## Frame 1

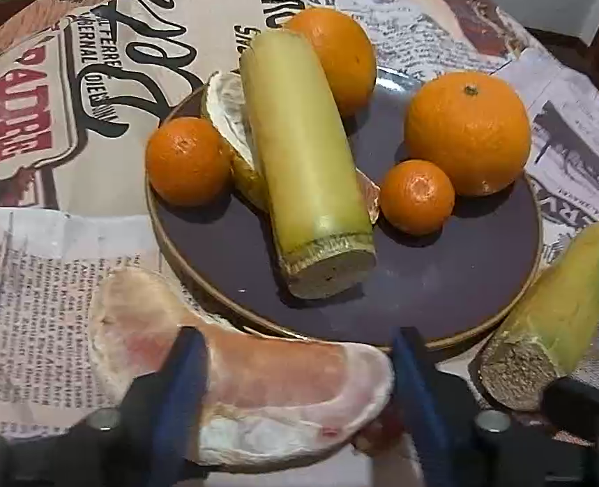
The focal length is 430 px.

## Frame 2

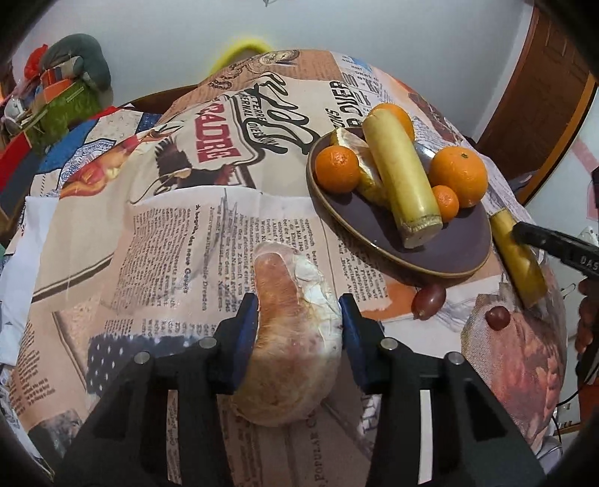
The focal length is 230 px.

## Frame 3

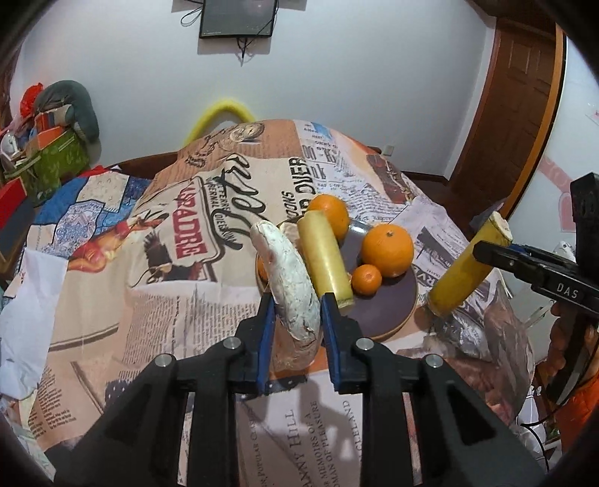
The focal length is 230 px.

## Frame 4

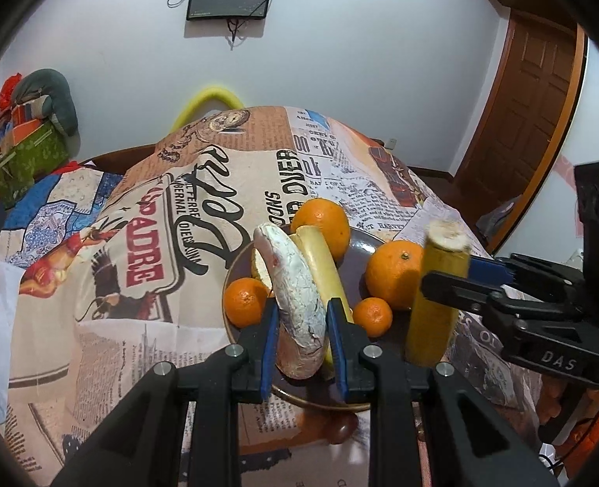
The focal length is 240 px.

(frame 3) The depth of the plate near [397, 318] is 21.9cm.
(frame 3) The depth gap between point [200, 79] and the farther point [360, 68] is 17.6cm.
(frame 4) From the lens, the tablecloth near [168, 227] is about 24.5cm away.
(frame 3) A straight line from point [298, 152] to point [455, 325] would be 46.8cm long.
